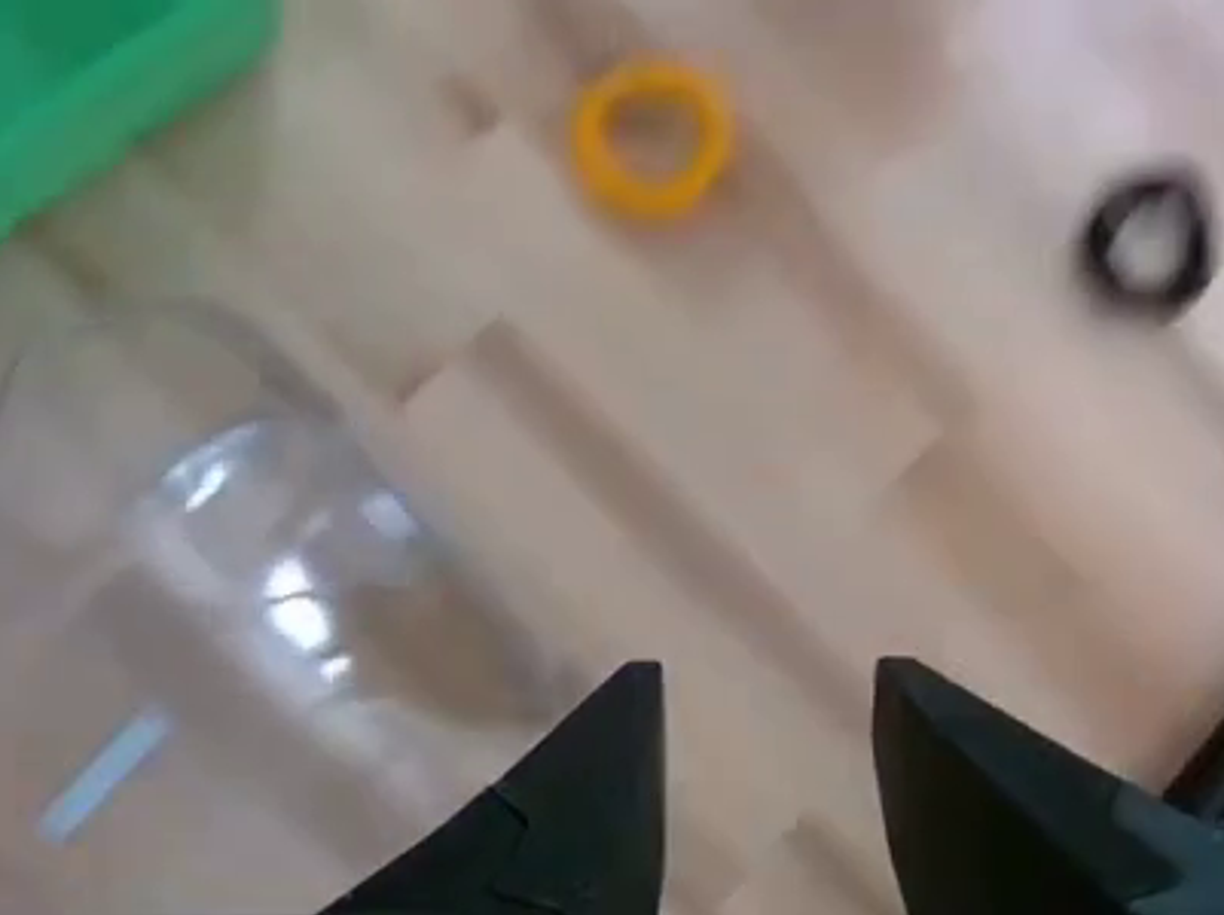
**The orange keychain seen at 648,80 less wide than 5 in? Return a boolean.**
True

